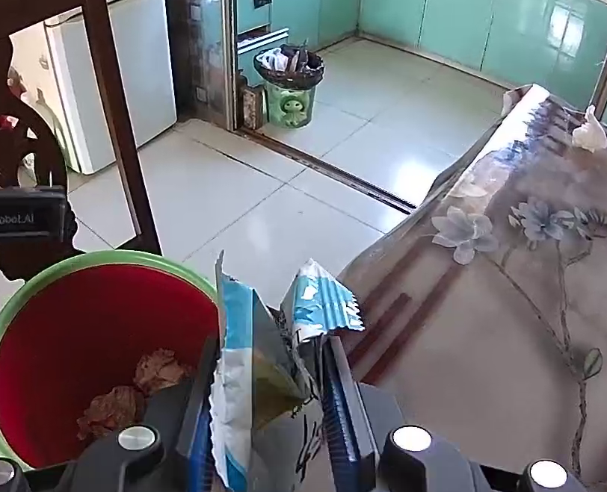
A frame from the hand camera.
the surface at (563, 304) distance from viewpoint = 0.319 m.
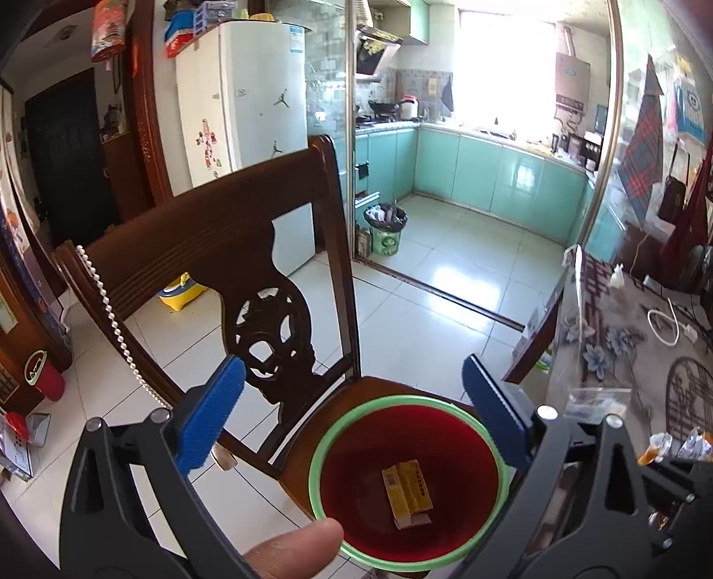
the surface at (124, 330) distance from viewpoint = 0.195 m.
